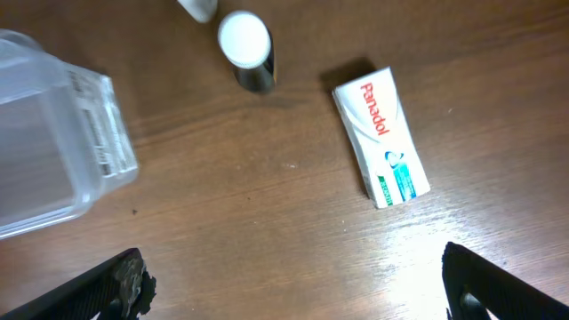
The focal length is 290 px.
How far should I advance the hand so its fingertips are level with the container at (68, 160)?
Roughly 10.8 centimetres.

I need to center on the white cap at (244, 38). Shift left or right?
Left.

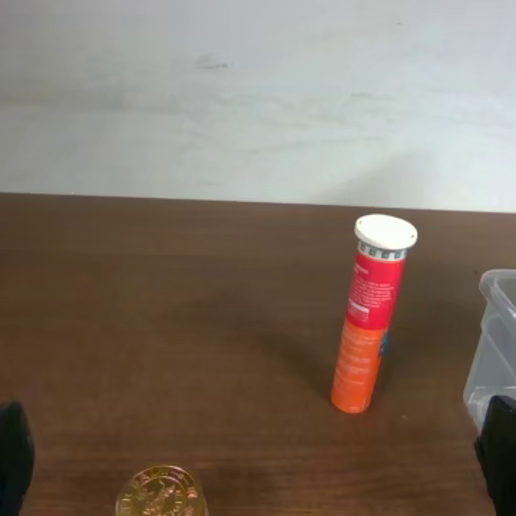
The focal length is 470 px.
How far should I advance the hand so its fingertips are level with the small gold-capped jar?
Roughly 6.8 centimetres.

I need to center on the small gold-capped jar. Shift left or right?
Left.

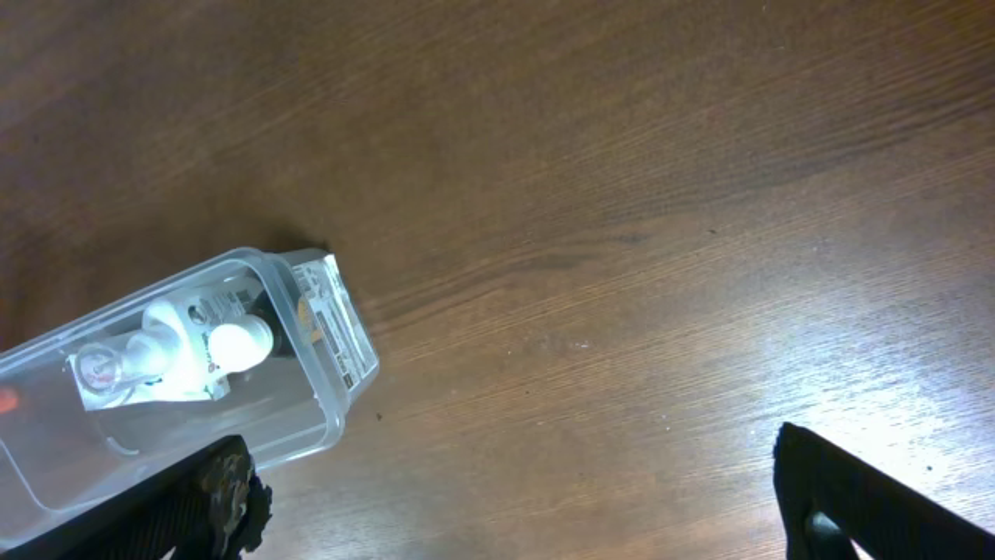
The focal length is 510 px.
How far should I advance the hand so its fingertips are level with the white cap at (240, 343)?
Roughly 17.2 centimetres.

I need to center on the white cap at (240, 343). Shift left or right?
Left.

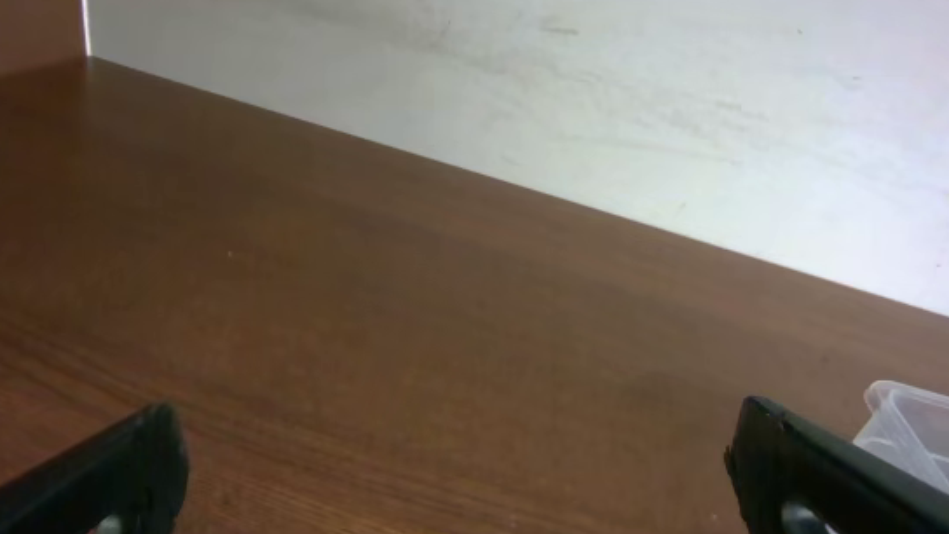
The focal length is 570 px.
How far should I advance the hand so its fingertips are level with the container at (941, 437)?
Roughly 13.9 centimetres.

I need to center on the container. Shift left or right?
Right.

